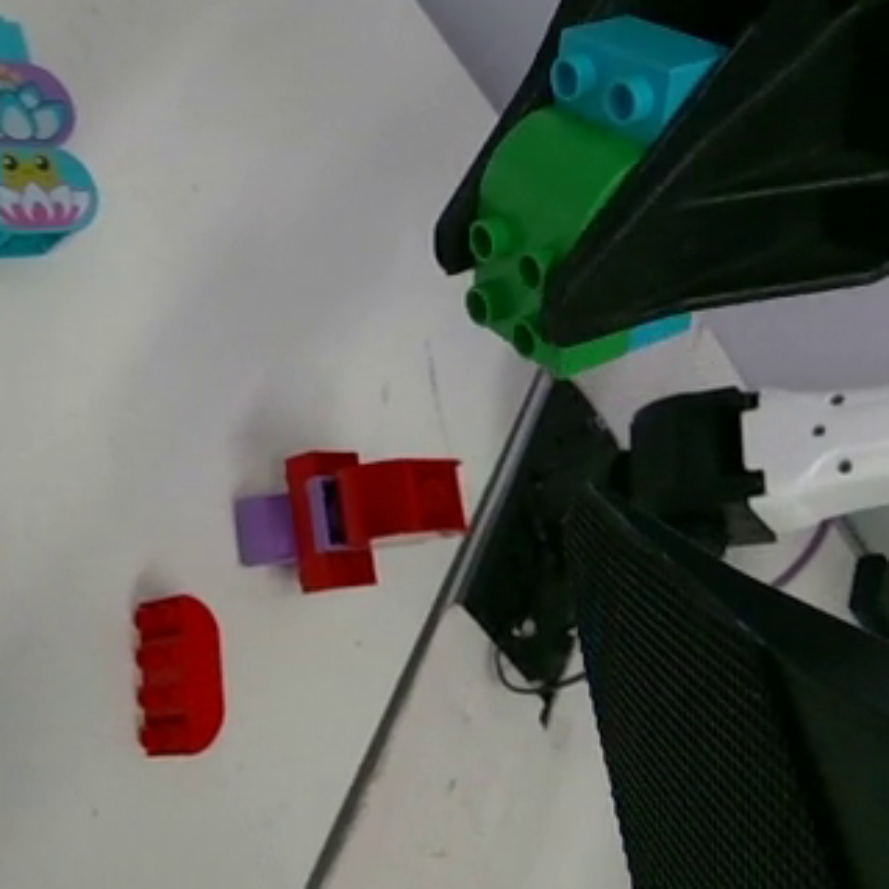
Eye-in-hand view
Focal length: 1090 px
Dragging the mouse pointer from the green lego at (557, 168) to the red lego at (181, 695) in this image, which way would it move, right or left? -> Left
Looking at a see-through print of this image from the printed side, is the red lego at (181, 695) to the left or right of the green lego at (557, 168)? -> Left
